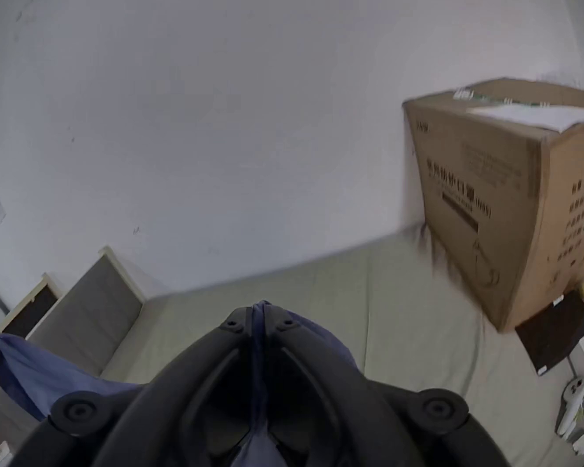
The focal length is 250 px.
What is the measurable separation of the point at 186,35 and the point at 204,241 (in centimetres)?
84.8

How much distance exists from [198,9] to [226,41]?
0.171 metres

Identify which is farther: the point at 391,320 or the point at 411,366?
the point at 391,320

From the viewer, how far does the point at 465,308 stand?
612mm

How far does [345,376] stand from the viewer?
6.5cm

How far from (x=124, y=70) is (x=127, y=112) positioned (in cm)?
17.8

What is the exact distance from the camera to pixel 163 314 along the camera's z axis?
3.555ft

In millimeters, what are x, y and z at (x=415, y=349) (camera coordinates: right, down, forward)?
(337, 314, 583)

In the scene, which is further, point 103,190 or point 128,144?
point 103,190

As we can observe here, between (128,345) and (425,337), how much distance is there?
3.923 feet

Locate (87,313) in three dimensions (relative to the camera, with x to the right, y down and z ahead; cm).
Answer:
(-90.8, 39.7, 84.2)

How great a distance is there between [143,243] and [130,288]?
1.037 ft

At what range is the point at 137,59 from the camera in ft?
2.142

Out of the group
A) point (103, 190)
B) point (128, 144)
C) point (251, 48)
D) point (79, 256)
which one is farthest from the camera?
point (79, 256)

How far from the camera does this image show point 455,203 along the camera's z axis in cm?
66.6

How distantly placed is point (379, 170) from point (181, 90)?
792 mm

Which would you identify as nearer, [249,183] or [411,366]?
[411,366]

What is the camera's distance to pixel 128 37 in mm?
597

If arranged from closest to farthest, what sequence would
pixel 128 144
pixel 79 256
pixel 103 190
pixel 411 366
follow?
pixel 411 366, pixel 128 144, pixel 103 190, pixel 79 256

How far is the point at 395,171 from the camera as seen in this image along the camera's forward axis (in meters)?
0.896

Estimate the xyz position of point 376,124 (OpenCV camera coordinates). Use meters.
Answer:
(0.314, -0.377, 0.808)

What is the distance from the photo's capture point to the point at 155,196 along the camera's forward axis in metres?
0.949

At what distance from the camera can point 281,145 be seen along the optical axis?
0.851 m
